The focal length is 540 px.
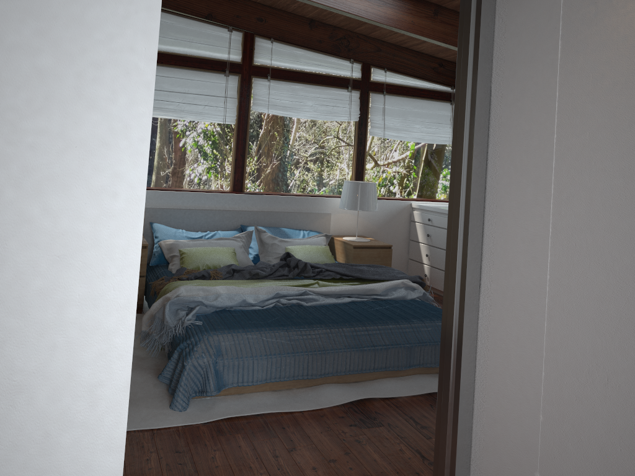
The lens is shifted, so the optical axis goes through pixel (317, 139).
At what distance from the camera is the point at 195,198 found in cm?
516

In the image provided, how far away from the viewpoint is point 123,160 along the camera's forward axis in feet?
1.82

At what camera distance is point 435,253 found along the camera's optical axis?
5.62 m

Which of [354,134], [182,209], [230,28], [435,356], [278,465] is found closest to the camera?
[278,465]

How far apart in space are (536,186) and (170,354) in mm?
2555

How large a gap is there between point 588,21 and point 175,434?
2.37 meters

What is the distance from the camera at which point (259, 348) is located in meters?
2.94

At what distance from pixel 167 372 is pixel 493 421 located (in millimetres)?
1995

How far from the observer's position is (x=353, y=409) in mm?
2812

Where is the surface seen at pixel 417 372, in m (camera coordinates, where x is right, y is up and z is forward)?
(0.61, -1.42, 3.29)

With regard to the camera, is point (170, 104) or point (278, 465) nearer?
point (278, 465)

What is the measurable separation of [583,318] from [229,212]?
14.2 ft

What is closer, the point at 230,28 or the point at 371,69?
the point at 230,28

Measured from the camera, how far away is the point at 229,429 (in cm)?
252

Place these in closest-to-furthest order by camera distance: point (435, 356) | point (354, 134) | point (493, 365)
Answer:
point (493, 365)
point (435, 356)
point (354, 134)

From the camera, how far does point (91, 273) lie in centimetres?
54

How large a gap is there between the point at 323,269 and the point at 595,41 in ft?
10.7

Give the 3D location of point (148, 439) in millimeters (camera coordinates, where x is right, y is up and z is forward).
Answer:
(-745, -1320, 2385)

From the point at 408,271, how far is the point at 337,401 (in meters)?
3.30

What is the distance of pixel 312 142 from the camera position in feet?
19.0

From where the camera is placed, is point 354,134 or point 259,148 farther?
point 354,134

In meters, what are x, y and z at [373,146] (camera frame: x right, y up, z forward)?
(0.62, -0.08, 6.08)

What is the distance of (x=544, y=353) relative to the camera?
1252 millimetres
